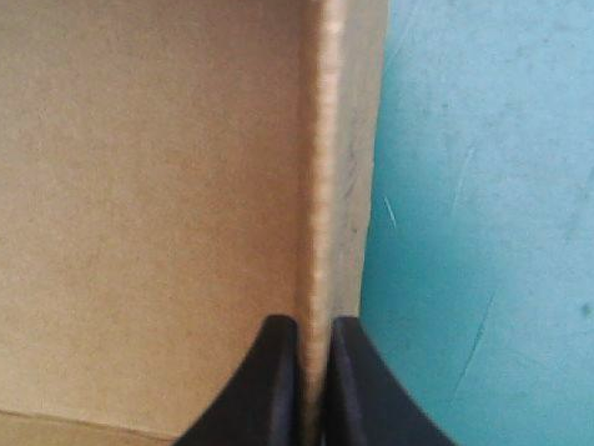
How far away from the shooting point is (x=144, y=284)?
0.217 m

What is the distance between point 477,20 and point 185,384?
0.544 feet

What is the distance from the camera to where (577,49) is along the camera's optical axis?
0.210 m

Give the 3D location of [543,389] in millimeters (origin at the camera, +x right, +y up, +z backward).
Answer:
(87, -59, -221)

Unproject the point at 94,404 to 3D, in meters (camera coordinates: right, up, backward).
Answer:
(-0.074, -0.066, -0.231)

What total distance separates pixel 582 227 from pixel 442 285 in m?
0.052

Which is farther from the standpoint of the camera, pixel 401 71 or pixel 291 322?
pixel 401 71

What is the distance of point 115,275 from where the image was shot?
0.218 m

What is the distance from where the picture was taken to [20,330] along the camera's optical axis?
0.758ft

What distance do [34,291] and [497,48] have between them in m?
0.186

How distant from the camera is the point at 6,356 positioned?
0.770 ft

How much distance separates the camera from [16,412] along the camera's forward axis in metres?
0.238

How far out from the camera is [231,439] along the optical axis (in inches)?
3.09

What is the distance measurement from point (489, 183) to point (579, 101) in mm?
40

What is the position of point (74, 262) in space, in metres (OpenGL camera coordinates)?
(-0.078, -0.014, -0.220)

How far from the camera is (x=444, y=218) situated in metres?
0.222

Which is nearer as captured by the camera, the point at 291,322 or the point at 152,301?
the point at 291,322

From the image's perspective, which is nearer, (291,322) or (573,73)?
(291,322)

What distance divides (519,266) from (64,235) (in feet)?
0.527

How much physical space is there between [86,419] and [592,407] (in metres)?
0.181

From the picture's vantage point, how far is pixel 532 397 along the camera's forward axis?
0.222m
